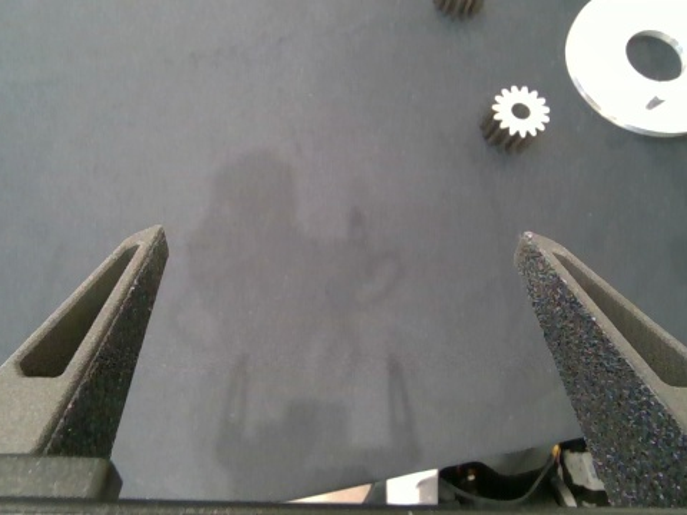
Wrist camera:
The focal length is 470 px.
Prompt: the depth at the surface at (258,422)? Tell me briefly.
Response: Estimated at 307 mm.

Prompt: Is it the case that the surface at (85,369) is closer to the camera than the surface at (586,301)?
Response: yep

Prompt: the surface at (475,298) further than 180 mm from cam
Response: yep

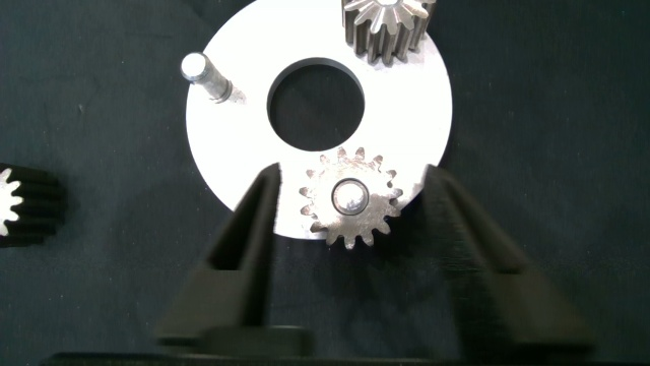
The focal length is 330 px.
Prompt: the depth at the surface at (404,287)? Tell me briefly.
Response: Estimated at 163 mm.

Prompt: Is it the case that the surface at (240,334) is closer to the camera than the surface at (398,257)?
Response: yep

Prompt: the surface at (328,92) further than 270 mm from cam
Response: nope

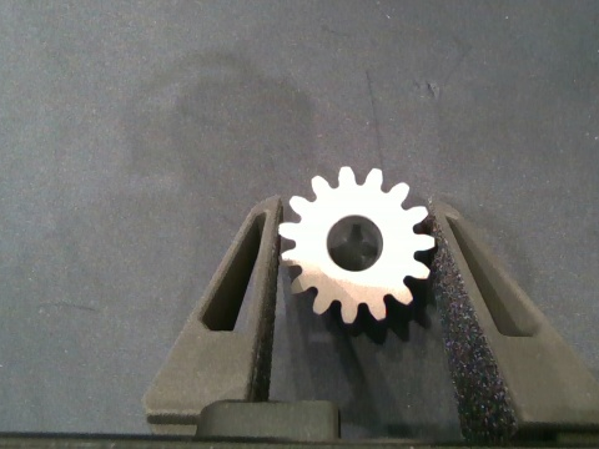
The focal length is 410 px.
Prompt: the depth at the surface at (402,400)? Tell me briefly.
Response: Estimated at 128 mm.

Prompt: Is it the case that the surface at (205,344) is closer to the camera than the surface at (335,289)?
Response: yep

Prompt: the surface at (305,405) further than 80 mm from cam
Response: nope

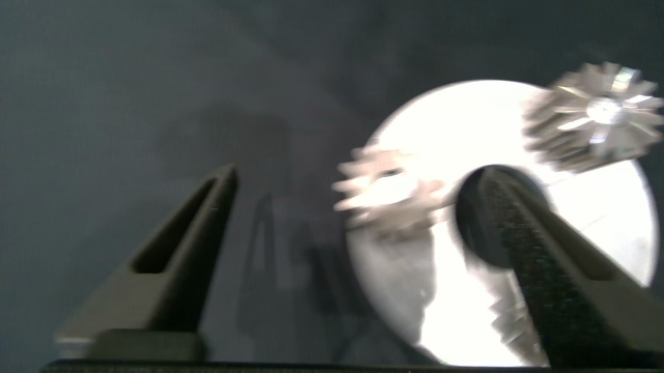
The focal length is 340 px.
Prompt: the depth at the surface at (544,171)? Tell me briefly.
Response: Estimated at 162 mm.

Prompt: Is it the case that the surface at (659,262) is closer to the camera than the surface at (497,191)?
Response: nope

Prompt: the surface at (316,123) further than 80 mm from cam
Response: yep

